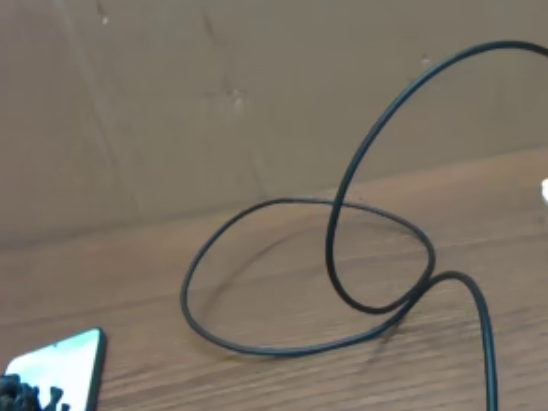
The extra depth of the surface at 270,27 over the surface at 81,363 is 12.1 centimetres.
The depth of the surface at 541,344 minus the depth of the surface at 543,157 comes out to -21.7 centimetres.
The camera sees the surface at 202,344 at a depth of 45.6 centimetres.
